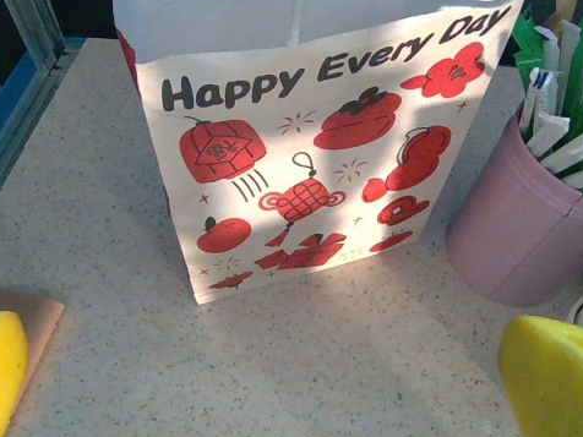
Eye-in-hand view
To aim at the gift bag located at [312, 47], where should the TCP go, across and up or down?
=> Right by 0.9 inches, up by 0.9 inches
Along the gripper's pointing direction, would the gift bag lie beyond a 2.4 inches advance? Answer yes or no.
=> Yes
